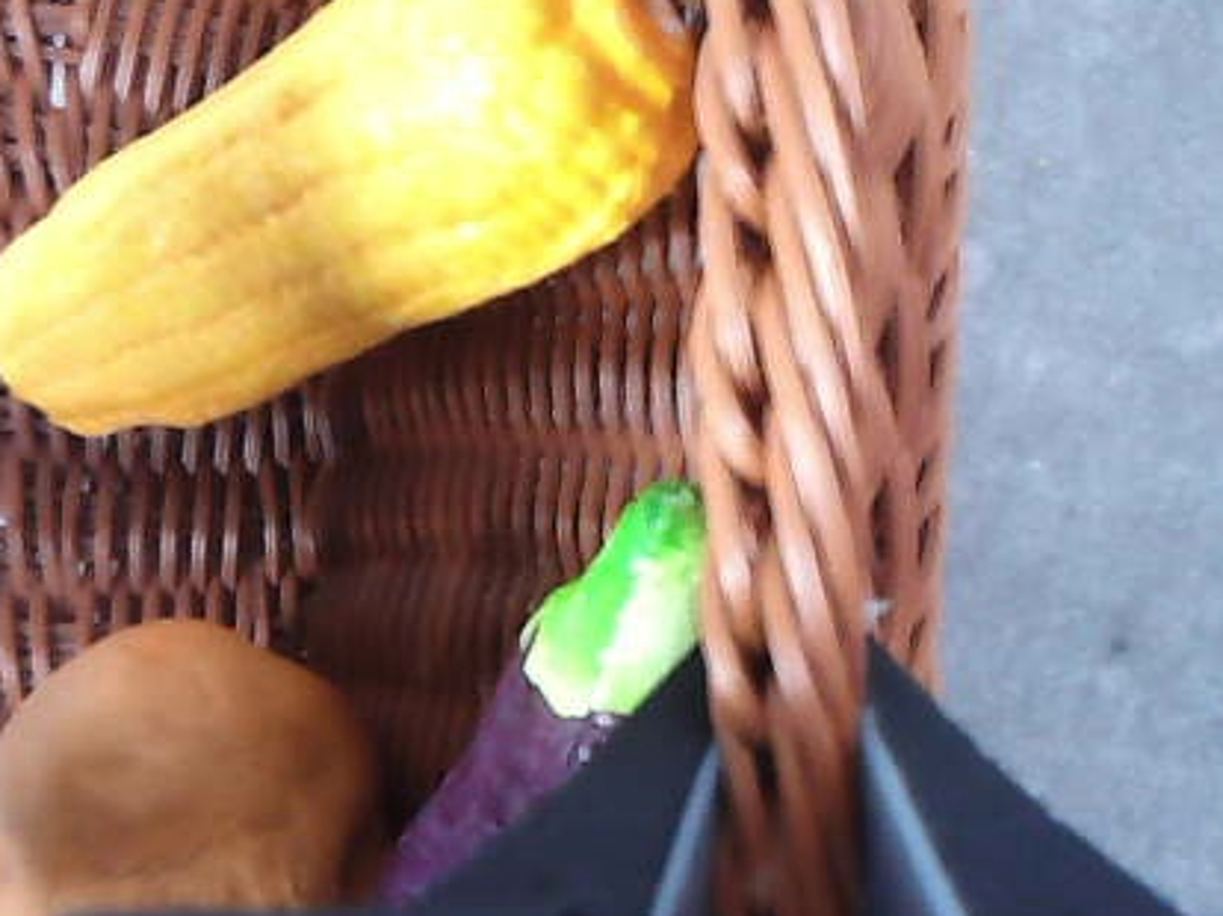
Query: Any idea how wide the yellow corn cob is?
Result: Maybe 4.1 cm.
